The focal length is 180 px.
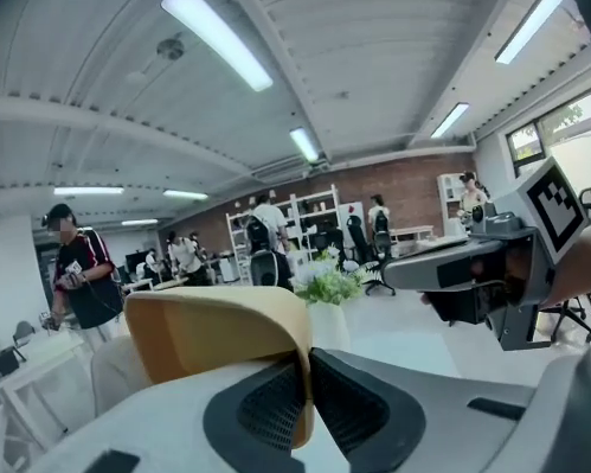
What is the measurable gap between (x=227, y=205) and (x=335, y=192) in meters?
3.017

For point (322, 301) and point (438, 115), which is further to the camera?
point (438, 115)

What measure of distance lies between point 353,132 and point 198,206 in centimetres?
467.6

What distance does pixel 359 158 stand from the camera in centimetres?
412.7

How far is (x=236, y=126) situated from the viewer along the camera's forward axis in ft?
8.493

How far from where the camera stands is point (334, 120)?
287.2 cm

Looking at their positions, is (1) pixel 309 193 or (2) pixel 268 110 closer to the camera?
(2) pixel 268 110

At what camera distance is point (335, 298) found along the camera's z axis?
39.4cm

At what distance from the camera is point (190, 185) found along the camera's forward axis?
4.360 meters

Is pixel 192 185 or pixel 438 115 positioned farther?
pixel 192 185

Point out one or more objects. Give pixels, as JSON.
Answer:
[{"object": "tan container", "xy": [223, 331]}]

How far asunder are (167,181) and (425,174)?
6.162m

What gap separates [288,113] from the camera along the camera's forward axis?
2.528m

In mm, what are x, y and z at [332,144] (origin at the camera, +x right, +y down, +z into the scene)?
(786, -2048, 3748)

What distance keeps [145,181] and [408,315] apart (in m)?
5.271

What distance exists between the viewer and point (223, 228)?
507.4 centimetres

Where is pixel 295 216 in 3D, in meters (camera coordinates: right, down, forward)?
(0.000, -0.479, 4.241)

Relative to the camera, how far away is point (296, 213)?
4.214 metres
